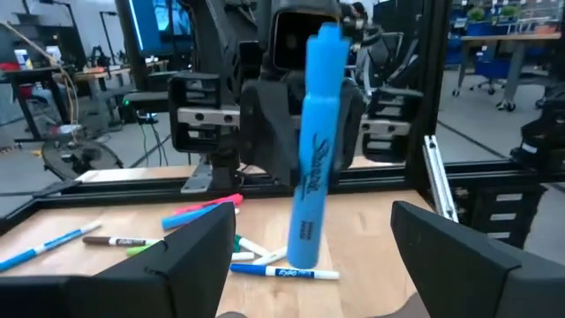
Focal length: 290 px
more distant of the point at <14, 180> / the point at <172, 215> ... the point at <14, 180>
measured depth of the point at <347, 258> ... 37.7 centimetres
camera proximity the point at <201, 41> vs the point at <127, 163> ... the point at <201, 41>
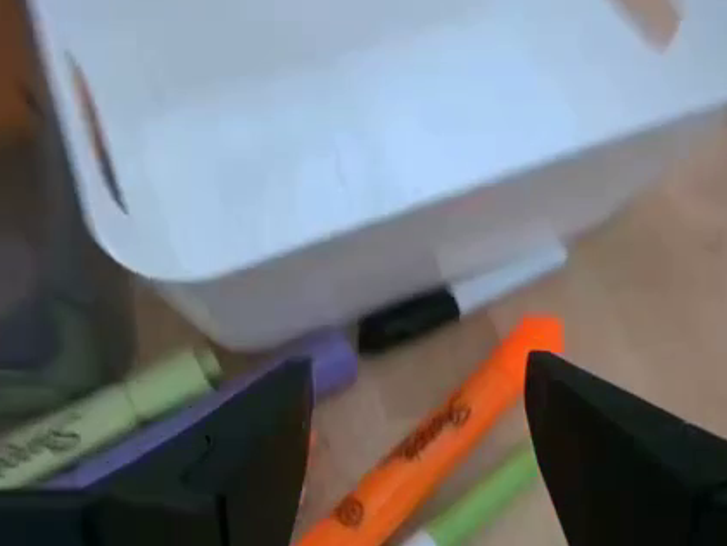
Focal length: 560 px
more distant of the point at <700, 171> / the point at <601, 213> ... the point at <700, 171>
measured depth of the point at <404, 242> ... 15.0 centimetres
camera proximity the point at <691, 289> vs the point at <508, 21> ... the point at <691, 289>
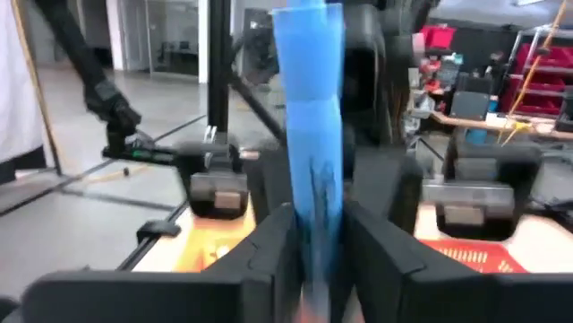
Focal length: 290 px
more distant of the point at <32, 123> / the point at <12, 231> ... the point at <32, 123>
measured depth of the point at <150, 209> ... 198.5 centimetres
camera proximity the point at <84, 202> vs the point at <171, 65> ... the point at <84, 202>
